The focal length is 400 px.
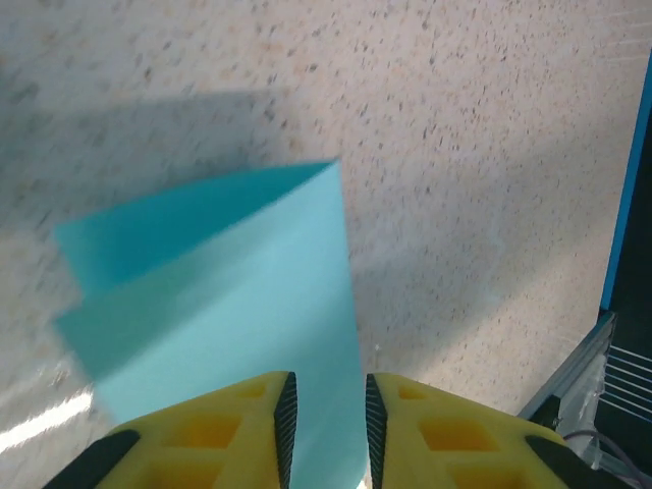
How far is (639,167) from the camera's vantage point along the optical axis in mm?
533

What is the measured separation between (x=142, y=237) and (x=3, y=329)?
0.149 ft

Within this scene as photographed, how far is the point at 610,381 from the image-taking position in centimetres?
64.7

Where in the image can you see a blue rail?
(627, 203)

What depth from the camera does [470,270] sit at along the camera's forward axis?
0.282 metres

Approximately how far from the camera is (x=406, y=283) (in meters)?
0.236

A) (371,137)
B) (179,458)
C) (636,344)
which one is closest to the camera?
(179,458)

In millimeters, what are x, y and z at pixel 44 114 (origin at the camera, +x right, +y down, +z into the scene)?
(-77, -35, 107)

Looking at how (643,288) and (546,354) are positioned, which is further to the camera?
(643,288)

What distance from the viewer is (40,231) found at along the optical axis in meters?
0.113

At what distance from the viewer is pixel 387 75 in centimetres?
18.6

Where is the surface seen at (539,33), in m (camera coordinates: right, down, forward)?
(0.145, -0.143, 0.266)

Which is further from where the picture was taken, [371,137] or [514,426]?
[371,137]

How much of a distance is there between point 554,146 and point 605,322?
1.329 ft

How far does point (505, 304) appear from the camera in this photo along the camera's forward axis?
1.106 ft

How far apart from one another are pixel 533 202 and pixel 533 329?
0.146 m

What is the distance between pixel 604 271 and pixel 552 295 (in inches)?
6.79

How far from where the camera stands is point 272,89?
5.89 inches
